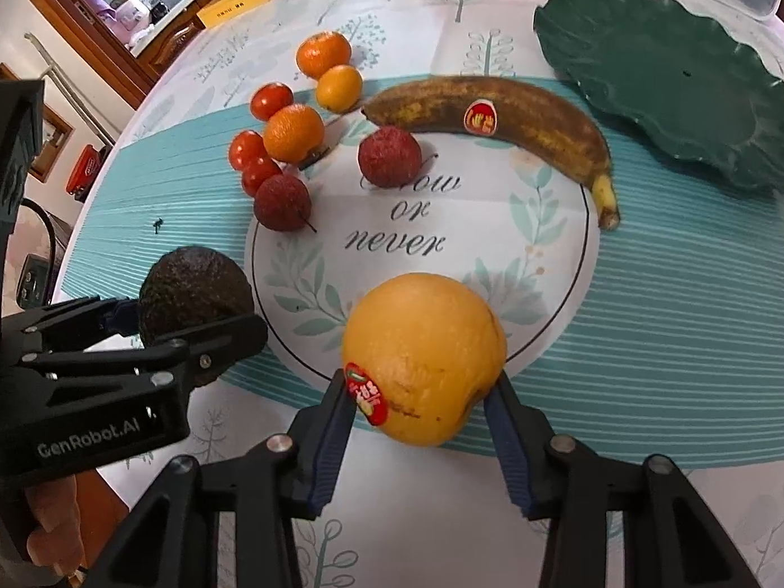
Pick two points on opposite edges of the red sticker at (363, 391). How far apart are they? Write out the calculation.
True size ≈ 1.9 cm
Opposite edges: (346, 365), (384, 421)
Size in pixels = √((384 - 346)² + (421 - 365)²) = 68 px
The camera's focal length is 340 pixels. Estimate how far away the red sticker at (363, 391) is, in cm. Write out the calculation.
Distance = focal length · true size / size in pixels = 340 · 1.9 / 68 = 9.5 cm
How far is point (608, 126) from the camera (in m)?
0.170
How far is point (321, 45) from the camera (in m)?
0.213
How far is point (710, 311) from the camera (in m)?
0.125
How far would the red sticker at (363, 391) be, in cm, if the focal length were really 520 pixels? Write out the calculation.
Distance = focal length · true size / size in pixels = 520 · 1.9 / 68 = 14.5 cm
